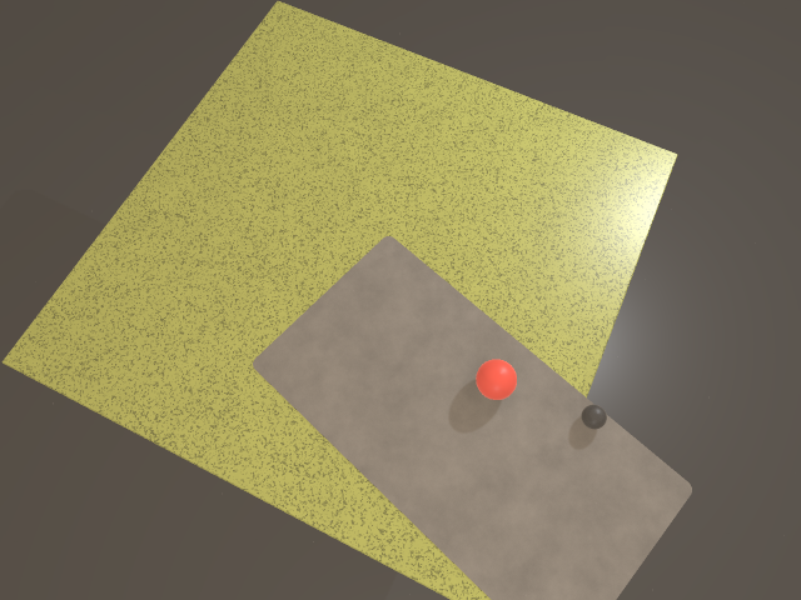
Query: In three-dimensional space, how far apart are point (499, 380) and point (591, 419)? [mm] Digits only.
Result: 160
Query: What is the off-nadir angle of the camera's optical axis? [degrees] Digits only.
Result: 22
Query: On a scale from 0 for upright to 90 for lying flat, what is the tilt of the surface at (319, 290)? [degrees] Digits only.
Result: 88
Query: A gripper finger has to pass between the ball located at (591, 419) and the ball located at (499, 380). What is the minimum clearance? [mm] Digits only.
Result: 115
